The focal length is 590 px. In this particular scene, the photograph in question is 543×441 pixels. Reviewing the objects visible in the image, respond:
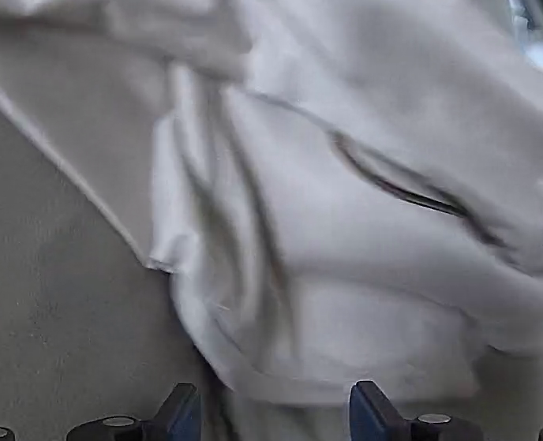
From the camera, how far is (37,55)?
0.157 meters

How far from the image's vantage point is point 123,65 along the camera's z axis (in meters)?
0.185

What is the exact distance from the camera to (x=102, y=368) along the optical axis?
0.148m

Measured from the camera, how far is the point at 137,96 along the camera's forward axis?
0.186 m

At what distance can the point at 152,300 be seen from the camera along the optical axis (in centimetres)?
17.1

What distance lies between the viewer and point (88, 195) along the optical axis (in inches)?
6.39

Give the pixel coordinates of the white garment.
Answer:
[329, 110]

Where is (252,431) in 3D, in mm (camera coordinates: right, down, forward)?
(-7, 75, 199)

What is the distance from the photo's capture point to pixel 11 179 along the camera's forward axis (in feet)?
0.464

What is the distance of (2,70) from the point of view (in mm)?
147
